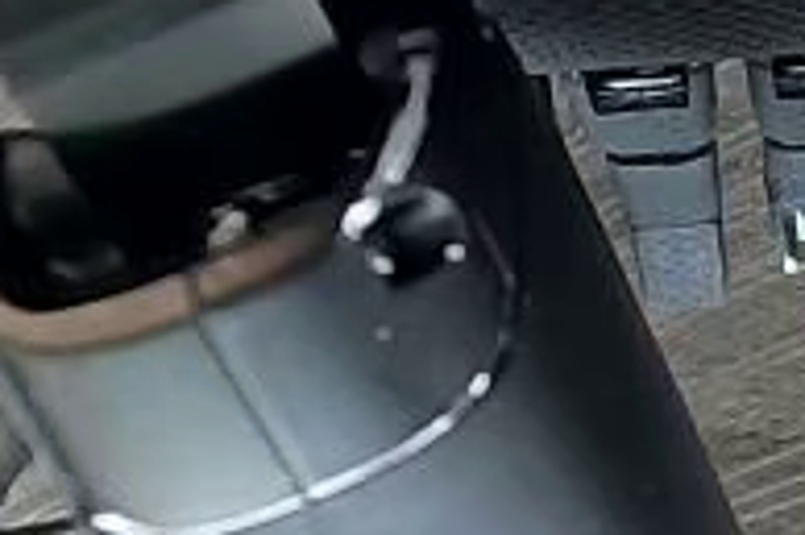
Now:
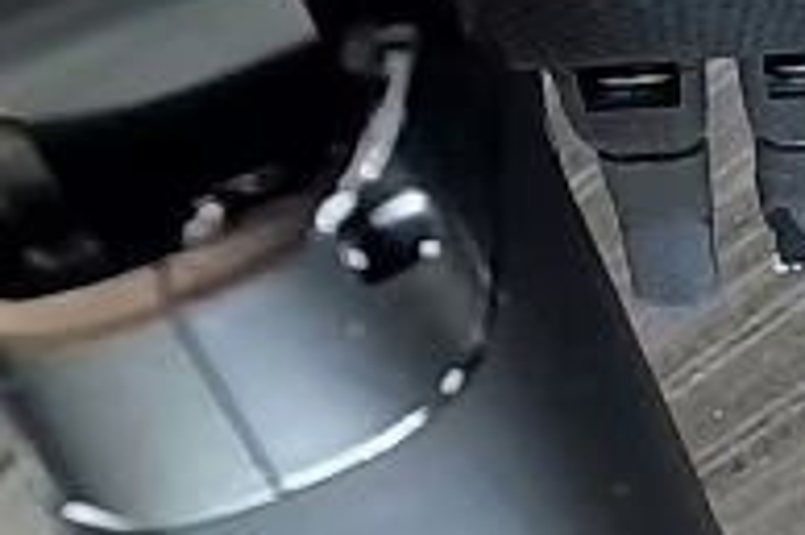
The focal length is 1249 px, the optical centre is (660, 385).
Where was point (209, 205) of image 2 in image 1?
on the gripper
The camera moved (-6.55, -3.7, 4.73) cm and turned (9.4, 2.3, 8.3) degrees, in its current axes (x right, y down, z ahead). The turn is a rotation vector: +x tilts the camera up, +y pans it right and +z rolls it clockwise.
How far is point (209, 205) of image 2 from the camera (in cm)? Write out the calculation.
In image 1: it moves with the camera, so can't triangulate
Depth ≈ 6.2 cm
